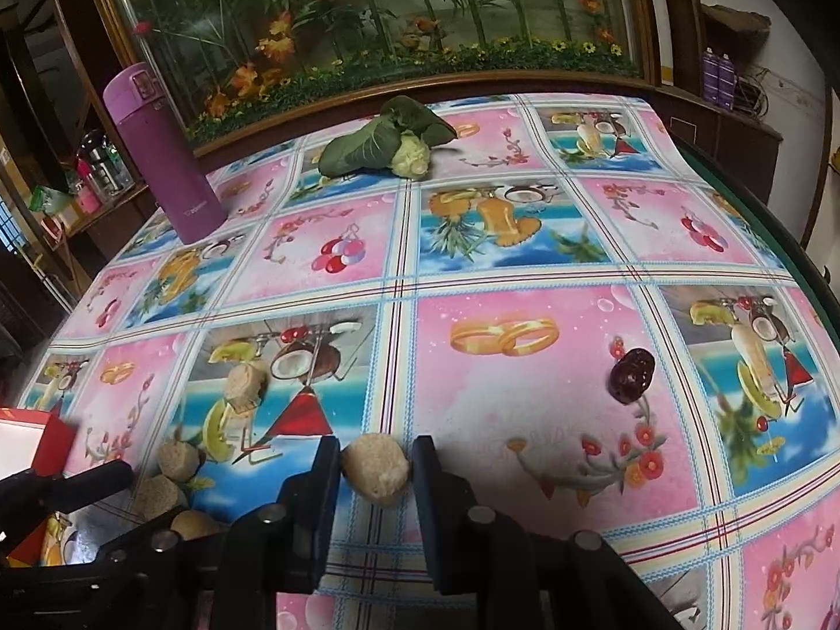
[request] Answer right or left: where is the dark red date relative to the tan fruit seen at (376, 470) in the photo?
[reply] right
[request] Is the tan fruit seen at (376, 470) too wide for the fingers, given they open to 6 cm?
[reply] no
